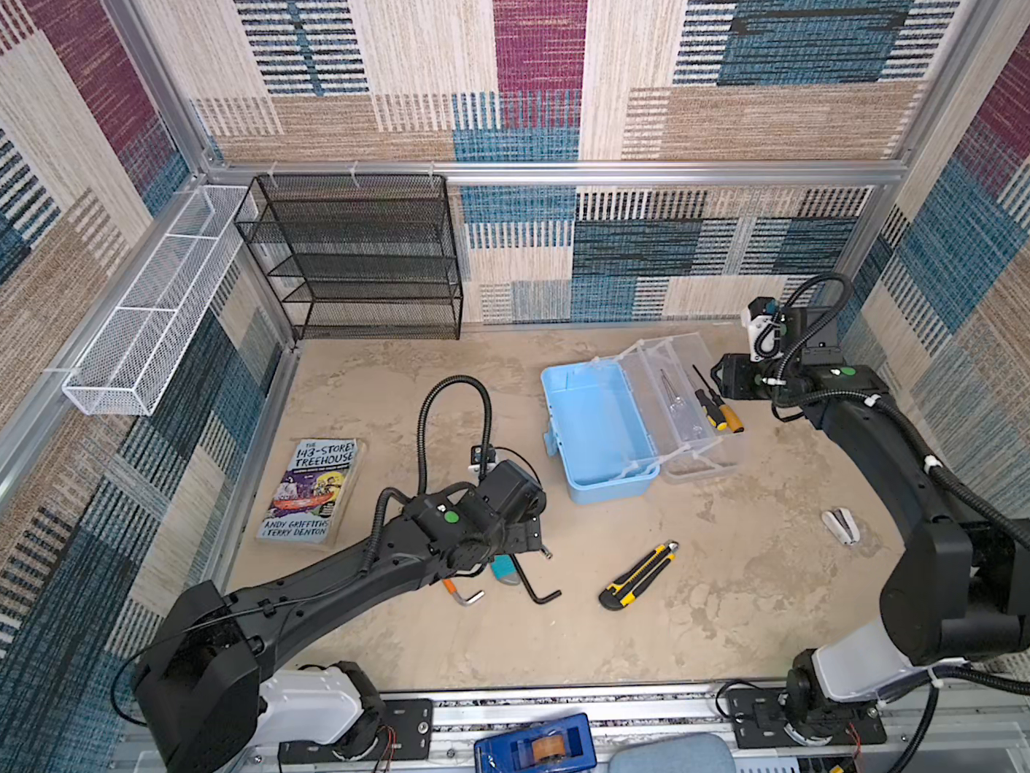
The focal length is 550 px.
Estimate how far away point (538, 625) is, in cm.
84.3
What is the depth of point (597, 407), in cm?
107.2
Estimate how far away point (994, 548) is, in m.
0.477
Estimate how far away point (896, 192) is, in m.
0.988
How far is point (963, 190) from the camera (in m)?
0.846
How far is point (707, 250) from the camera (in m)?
1.136
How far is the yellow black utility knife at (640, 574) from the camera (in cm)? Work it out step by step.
True size ≈ 16.2 cm
Edge pixels: (606, 609), (675, 540)
Size in pixels = √((675 - 606)² + (609 - 540)²) = 98 px
Depth = focal length · true size / size in pixels = 550 · 16.2 / 98 = 90.9 cm
